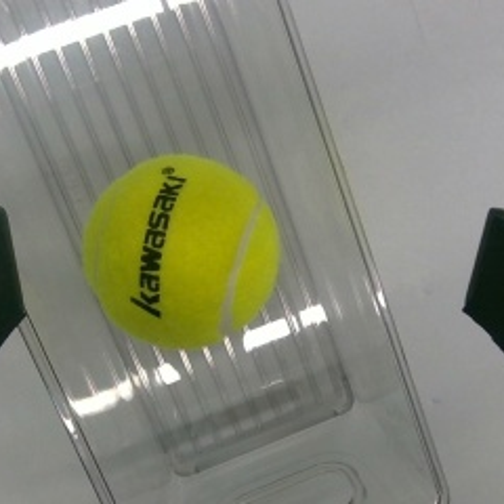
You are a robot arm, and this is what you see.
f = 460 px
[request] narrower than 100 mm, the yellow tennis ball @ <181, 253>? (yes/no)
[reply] Yes
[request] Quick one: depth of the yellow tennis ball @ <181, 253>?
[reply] Around 130 mm
